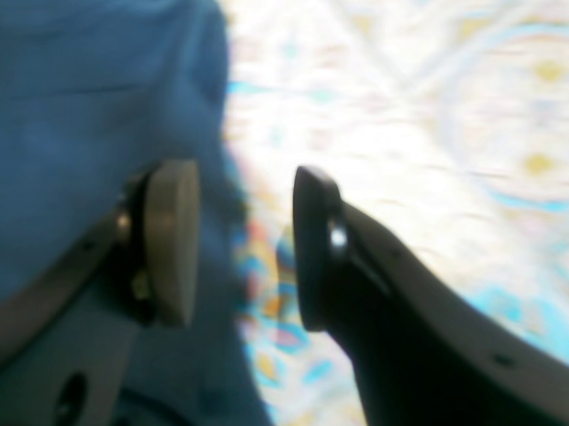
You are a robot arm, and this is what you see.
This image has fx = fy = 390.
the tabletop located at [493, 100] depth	20.4 cm
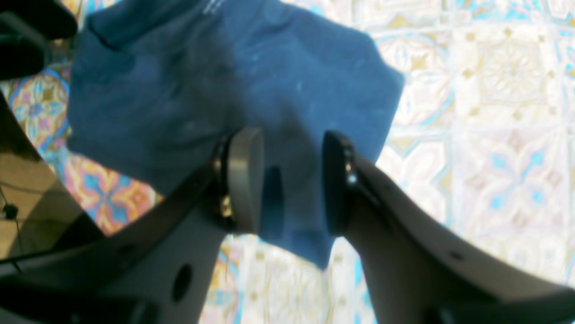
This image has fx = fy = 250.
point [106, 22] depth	21.8 cm
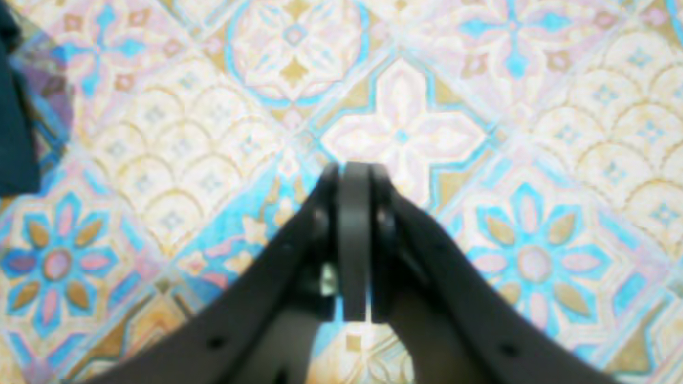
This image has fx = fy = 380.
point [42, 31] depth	25.3 cm
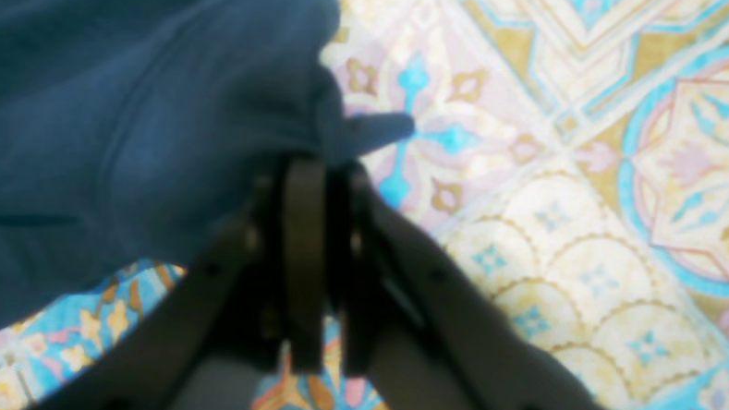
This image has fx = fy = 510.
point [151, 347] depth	6.6 cm
